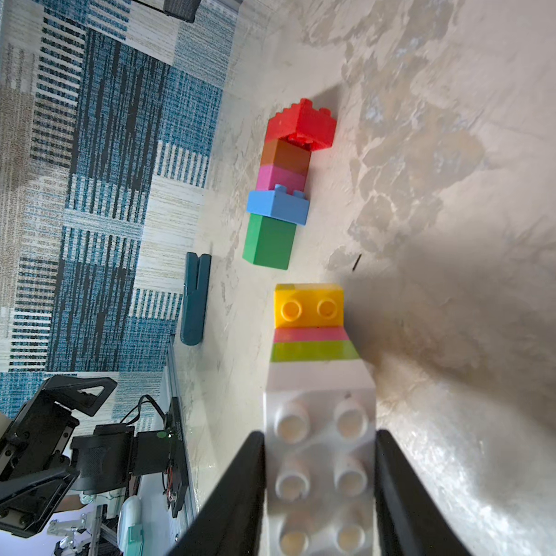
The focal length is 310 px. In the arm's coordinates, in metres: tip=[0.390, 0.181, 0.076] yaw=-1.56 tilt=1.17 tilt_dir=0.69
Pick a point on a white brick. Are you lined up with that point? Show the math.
White brick: pixel (319, 457)
Going straight down, the gripper lands at: (321, 453)
Offset right in the image ≈ 0.007 m
Offset up in the image ≈ 0.000 m
Image right, in the arm's axes = (cos(yaw), sin(yaw)) = (cos(-1.56), sin(-1.56)) = (0.011, -1.000)
Image up, in the arm's axes = (-sin(yaw), cos(yaw)) = (1.000, 0.011)
Move = offset right * image right + offset up * image up = 0.007 * (0.011, -1.000) + 0.000 * (1.000, 0.011) = (0.000, -0.007) m
Goal = tip + move = (0.390, 0.181) + (0.000, -0.007) = (0.390, 0.174) m
Length of the move = sqrt(0.000^2 + (-0.007)^2) = 0.007 m
Lined up (within 0.02 m)? 0.007 < 0.02, so yes
